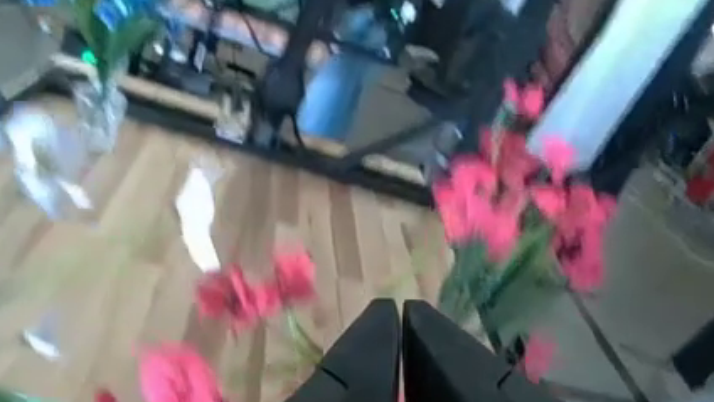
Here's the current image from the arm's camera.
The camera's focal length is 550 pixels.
Q1. Depth to point (378,182), please.
A1. Approx. 1052mm

Q2. Depth to point (657,244), please.
A2. Approx. 4397mm

Q3. Depth to point (122,83), please.
A3. Approx. 1014mm

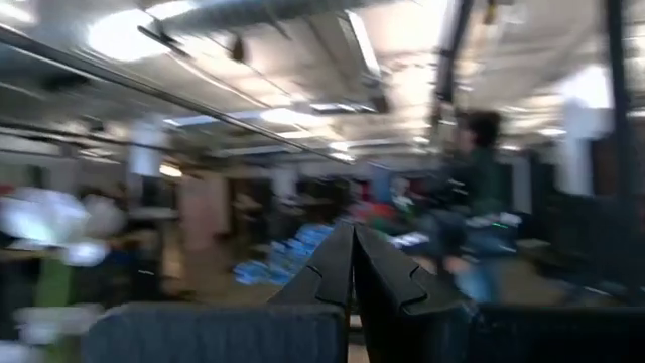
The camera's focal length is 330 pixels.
Q4. Depth to point (354,185), please.
A4. Approx. 5439mm

Q5. Depth to point (417,61), please.
A5. Approx. 3795mm

Q6. Depth to point (534,73), please.
A6. Approx. 3959mm

